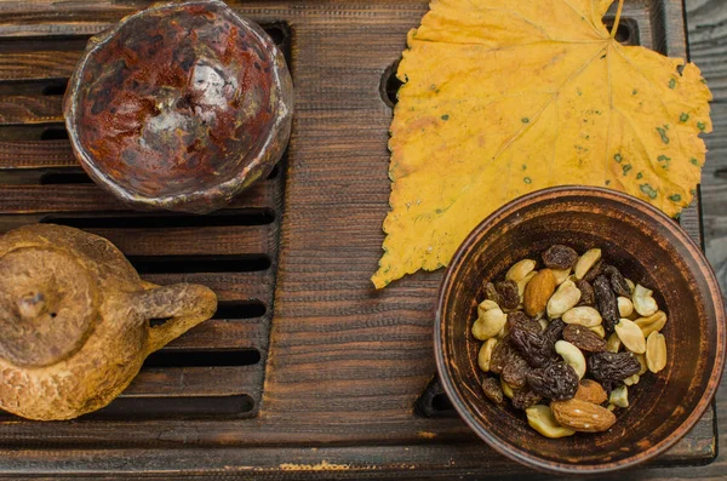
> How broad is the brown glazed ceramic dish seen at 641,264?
9.8 centimetres
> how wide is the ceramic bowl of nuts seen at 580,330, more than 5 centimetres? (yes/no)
yes
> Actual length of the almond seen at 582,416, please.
2.2 centimetres
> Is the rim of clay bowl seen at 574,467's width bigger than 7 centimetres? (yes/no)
yes
